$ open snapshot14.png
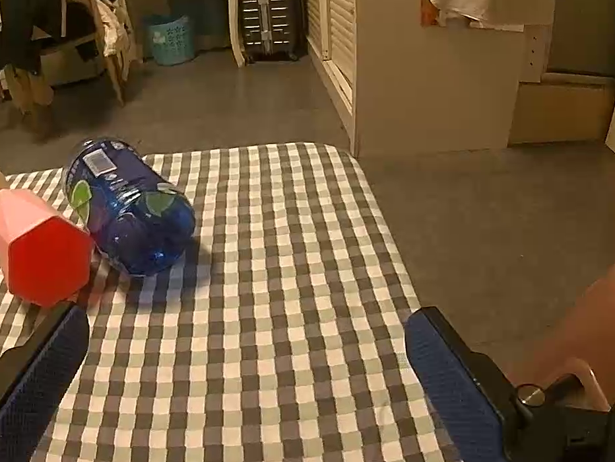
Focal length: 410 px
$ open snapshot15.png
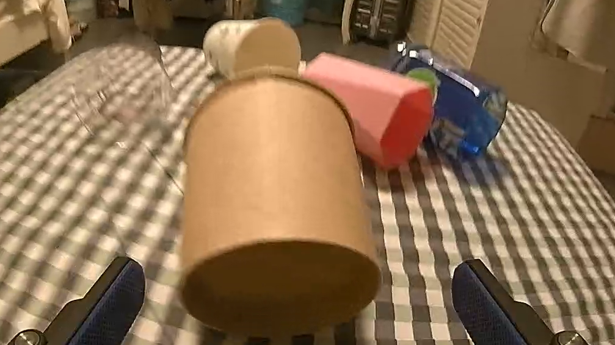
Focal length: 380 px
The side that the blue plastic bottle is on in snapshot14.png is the left.
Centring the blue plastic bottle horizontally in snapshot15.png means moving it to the left.
